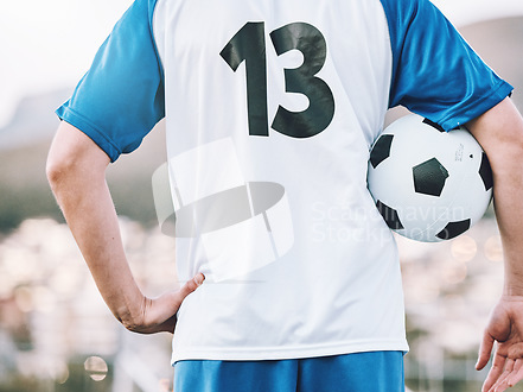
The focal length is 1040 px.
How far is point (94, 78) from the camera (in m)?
1.696
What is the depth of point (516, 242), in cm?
176.9
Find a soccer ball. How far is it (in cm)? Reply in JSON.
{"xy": [428, 179], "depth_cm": 177.3}
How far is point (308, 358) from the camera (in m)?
1.616
